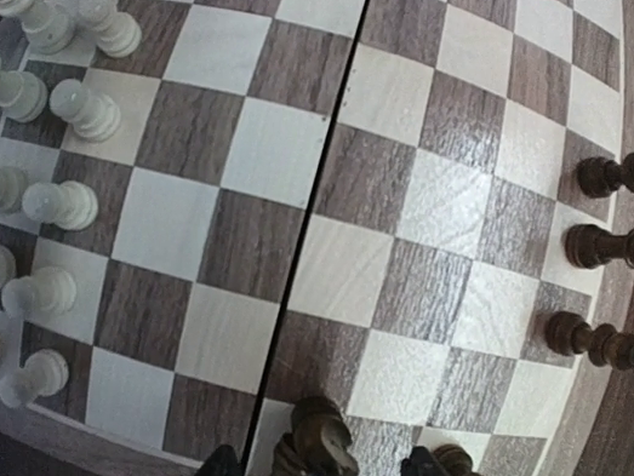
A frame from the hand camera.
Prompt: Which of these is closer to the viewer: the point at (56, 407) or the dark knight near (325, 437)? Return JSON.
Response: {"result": "dark knight near (325, 437)"}

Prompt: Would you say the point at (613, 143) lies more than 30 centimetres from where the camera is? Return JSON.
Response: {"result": false}

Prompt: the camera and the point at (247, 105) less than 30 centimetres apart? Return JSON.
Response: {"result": true}

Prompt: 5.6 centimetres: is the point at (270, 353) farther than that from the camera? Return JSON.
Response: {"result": true}

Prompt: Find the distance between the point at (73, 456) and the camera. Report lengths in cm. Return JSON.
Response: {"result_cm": 11.8}

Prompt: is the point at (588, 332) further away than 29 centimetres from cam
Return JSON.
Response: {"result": false}

